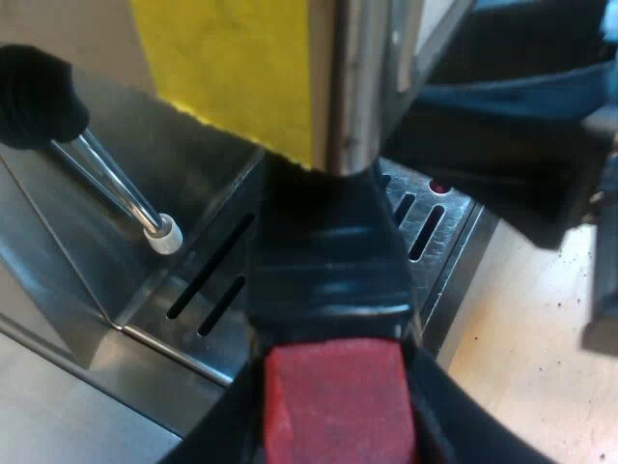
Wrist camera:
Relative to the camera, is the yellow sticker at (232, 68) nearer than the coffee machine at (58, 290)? yes
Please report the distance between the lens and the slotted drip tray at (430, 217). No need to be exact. around 29 centimetres
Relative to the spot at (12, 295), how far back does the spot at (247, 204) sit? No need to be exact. around 7 centimetres
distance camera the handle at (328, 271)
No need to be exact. around 9 centimetres
